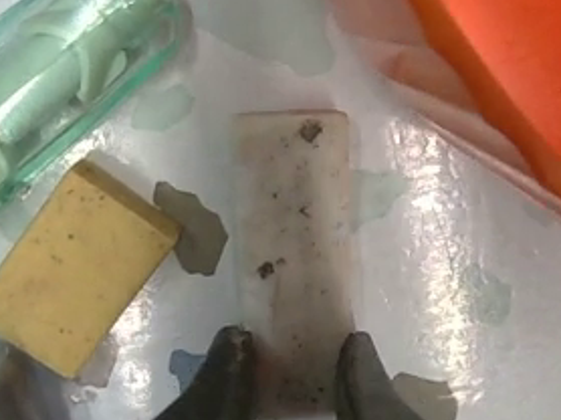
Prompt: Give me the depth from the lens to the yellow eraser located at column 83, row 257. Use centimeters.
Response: Around 13.5 centimeters

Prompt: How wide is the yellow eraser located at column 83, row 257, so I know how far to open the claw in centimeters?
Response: Around 2.1 centimeters

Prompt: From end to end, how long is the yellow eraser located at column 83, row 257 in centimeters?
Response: Around 3.3 centimeters

